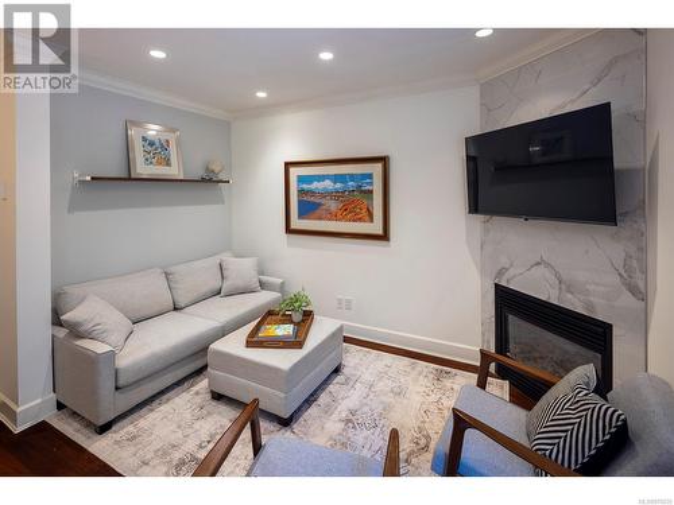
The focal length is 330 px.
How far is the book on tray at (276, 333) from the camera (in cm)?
248.2
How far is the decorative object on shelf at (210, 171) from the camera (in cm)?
388.5
